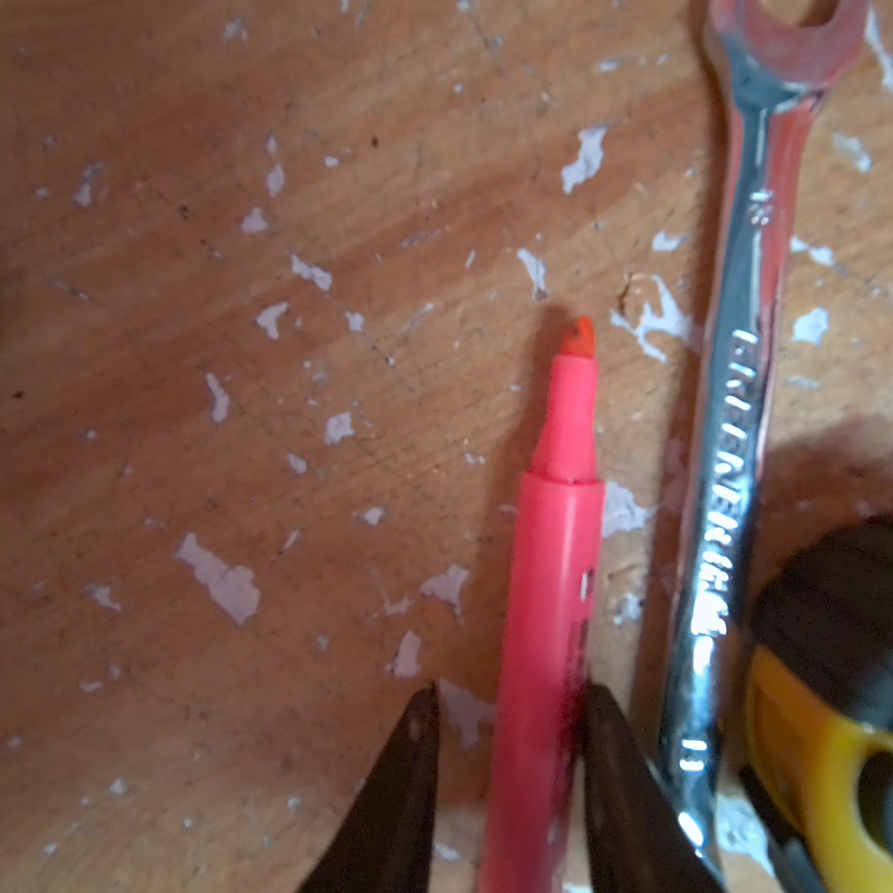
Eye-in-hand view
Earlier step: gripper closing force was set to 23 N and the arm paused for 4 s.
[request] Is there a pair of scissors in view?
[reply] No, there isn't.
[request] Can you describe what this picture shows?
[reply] A pink marker lies between two dark gripper fingers, with a shiny wrench and a rounded yellow and black object to its right on a worn surface.
[request] whats the distance to the grey metal wrench at [726, 431] from the gripper fingers
[reply] 6.5 centimeters
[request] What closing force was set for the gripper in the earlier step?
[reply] The gripper closing force was set to 23 N.
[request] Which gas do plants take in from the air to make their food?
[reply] Plants take in carbon dioxide.
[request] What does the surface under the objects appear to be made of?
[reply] It appears to be made of wood.
